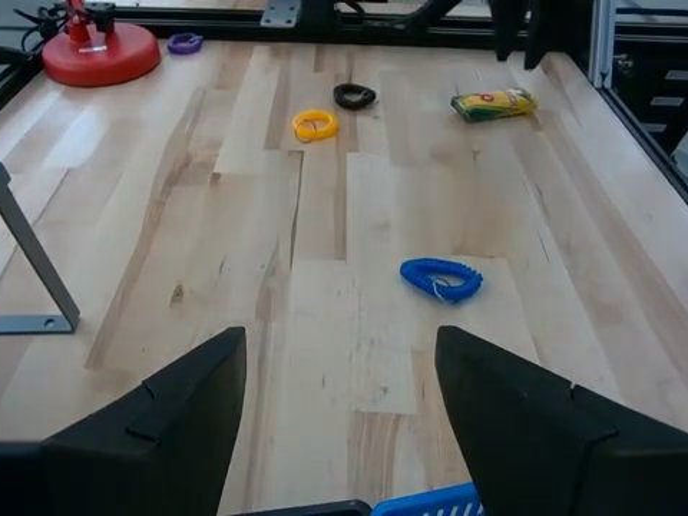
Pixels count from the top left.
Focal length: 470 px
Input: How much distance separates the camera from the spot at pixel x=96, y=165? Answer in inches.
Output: ~17.4 inches
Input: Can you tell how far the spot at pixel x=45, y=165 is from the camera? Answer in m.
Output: ~0.437 metres
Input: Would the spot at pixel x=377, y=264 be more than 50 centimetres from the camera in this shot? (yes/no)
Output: no
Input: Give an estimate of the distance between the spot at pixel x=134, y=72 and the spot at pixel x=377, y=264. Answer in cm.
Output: ~42.8 centimetres
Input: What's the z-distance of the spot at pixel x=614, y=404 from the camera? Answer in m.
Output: ~0.073 metres
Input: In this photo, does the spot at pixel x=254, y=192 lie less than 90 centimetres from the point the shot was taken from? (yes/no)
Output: yes
